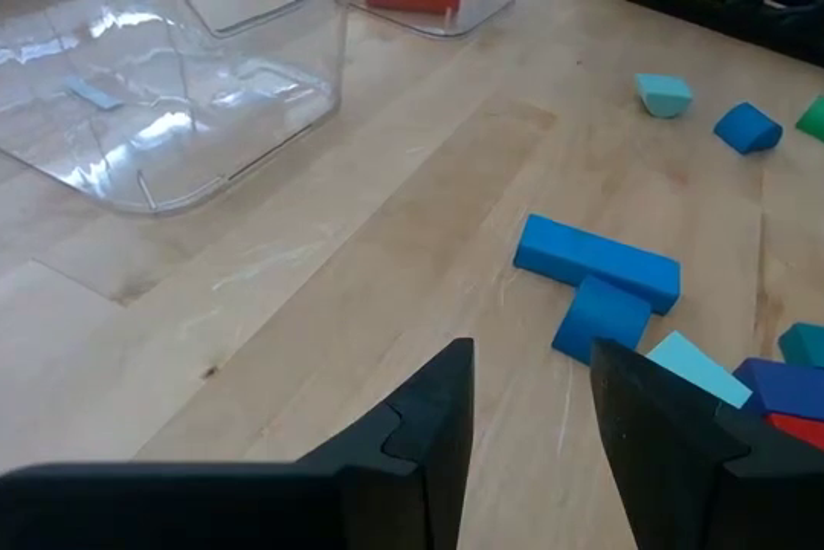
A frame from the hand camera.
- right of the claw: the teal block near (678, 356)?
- yes
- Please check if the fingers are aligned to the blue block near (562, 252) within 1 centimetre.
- no
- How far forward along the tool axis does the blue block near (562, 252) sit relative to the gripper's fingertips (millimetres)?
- 118 millimetres
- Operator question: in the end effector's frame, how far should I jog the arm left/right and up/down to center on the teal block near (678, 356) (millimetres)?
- right by 65 millimetres, down by 37 millimetres
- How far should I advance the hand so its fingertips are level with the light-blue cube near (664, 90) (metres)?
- 0.277 metres
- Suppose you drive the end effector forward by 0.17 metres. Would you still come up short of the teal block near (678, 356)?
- no
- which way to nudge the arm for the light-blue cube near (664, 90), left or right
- right
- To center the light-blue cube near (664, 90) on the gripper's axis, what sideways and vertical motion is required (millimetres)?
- right by 117 millimetres, up by 63 millimetres
